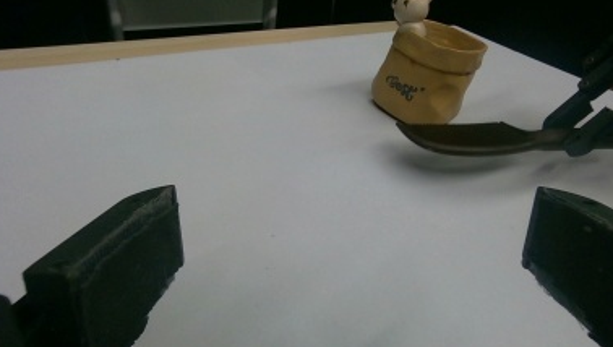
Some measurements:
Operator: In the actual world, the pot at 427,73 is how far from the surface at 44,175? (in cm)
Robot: Around 27.6 cm, point to point.
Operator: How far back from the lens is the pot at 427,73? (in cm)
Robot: Close to 28.7 cm.
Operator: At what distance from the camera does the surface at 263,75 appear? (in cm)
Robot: 35.7 cm, roughly.
